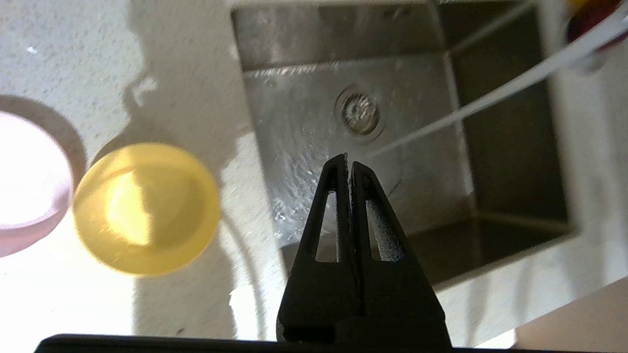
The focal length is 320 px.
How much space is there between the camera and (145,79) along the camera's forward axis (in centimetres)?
33.3

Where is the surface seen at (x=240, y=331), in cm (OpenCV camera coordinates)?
(-8.3, 16.9, 35.4)

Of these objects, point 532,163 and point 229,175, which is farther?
point 532,163

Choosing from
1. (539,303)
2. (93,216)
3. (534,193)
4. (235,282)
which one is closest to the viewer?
(93,216)

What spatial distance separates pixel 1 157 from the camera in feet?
0.943

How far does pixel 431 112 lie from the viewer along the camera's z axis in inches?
28.24

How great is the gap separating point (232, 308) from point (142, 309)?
0.296ft

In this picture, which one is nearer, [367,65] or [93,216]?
[93,216]

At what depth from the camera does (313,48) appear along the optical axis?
0.549m

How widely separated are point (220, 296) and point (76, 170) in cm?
19.3

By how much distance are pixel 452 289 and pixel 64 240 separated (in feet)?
1.530

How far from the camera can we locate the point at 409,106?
2.305ft

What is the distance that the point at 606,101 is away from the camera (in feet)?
1.803

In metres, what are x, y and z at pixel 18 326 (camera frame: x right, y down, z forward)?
(-0.274, 0.135, 0.292)

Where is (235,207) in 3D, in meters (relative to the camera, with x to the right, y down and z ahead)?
(-0.089, 0.030, 0.358)

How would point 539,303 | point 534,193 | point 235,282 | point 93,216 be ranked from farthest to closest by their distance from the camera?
point 534,193 > point 539,303 > point 235,282 > point 93,216

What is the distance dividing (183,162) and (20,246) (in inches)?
6.47

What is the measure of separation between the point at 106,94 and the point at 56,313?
21.8cm

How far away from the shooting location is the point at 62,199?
304mm

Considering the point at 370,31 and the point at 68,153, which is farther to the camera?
the point at 370,31

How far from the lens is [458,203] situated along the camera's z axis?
2.391 ft

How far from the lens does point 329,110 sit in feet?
2.123

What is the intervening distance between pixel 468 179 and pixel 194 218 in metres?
0.622
